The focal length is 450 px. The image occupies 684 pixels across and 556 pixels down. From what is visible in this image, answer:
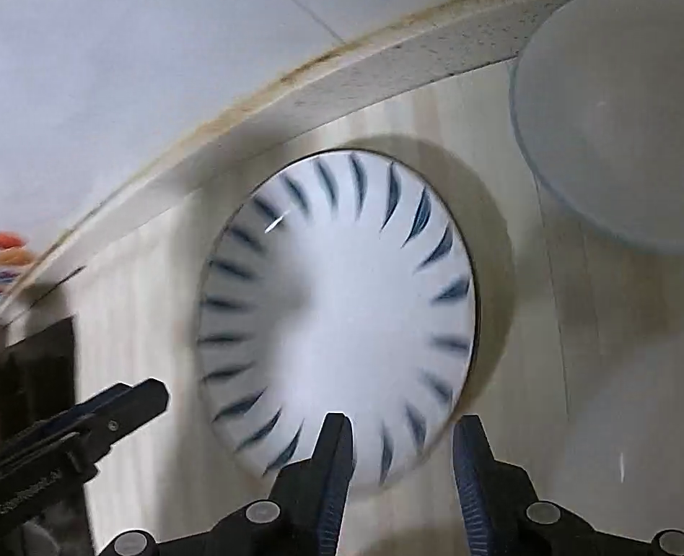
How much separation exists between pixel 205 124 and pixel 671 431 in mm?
295

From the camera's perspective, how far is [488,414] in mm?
182

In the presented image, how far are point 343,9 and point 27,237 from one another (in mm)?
407

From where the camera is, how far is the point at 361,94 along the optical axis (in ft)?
0.758

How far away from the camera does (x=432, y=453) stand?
0.194m

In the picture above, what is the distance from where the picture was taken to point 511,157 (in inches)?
7.68

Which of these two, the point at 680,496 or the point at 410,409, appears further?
the point at 410,409

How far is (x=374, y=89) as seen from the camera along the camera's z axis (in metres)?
0.226

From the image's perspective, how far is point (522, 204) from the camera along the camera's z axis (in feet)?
0.619

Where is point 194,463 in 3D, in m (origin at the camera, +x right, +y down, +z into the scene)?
(-0.112, 0.132, 0.293)

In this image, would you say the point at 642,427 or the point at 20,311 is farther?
the point at 20,311

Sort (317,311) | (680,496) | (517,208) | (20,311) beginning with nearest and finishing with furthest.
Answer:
(680,496), (517,208), (317,311), (20,311)

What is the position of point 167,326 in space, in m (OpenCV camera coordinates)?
(-0.140, 0.036, 0.333)

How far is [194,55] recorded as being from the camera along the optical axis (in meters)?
0.195

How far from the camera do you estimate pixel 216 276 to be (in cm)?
27.8

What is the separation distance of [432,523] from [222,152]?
0.835ft

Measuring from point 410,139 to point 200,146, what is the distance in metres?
0.140

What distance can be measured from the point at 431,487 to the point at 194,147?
0.249m

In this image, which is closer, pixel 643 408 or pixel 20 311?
pixel 643 408

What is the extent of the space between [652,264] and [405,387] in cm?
12.8

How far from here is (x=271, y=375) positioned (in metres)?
0.258

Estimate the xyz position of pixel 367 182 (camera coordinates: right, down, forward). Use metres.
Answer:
(0.013, -0.051, 0.231)

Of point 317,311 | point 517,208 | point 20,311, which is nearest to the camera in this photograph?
point 517,208
